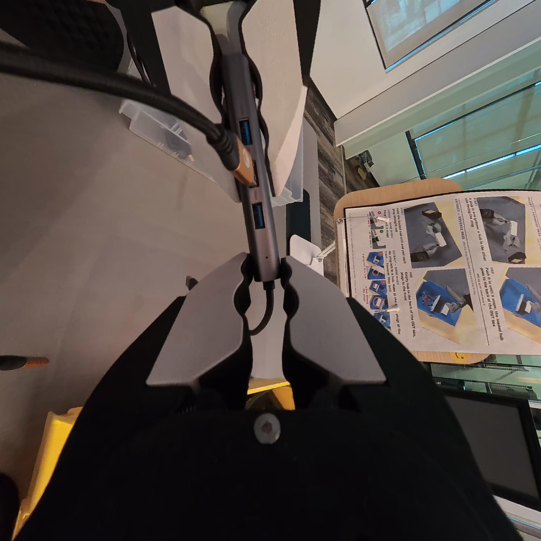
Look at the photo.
### From this vantage point, how far off is pixel (475, 28)?
Maybe 225 centimeters.

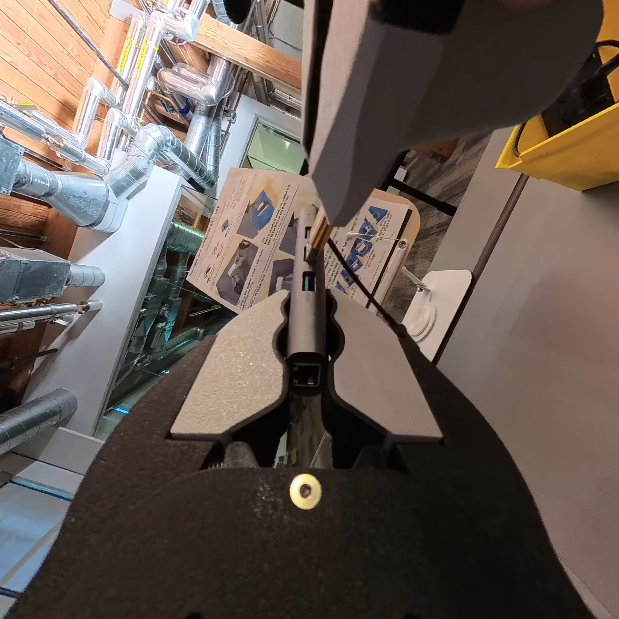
### From this vantage point, how far off is pixel (215, 6)?
Maybe 258 centimeters.

